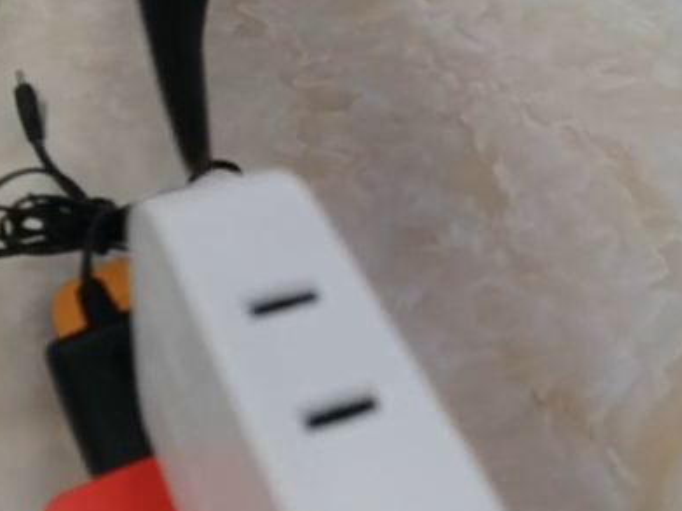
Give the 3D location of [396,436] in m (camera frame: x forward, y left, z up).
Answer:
(0.071, -0.005, -0.015)

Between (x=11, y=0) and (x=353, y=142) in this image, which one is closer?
(x=353, y=142)

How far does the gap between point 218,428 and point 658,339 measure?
203 mm

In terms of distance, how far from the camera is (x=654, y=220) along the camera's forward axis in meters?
0.285

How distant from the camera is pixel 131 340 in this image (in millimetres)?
162

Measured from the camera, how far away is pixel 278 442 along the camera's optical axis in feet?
0.228

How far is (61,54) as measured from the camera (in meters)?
0.364

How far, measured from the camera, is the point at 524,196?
0.295 m

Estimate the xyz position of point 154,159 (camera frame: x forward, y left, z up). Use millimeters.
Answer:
(315, 67, 34)

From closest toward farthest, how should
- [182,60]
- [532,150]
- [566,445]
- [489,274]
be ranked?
1. [182,60]
2. [566,445]
3. [489,274]
4. [532,150]

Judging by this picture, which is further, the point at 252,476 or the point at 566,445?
the point at 566,445

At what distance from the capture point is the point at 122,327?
16.5cm

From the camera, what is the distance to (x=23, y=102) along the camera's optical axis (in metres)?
0.339

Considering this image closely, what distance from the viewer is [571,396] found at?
241 millimetres

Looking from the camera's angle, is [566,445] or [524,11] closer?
[566,445]

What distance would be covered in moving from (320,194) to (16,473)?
133 millimetres

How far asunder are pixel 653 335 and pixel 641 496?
2.11 inches

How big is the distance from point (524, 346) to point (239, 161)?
121 mm

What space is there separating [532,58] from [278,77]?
3.98 inches

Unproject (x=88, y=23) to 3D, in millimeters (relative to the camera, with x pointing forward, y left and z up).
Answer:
(380, 111, 103)

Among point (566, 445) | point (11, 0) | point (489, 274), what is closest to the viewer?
point (566, 445)

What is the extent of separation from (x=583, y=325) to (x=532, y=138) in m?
0.084

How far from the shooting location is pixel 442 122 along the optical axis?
0.322 metres
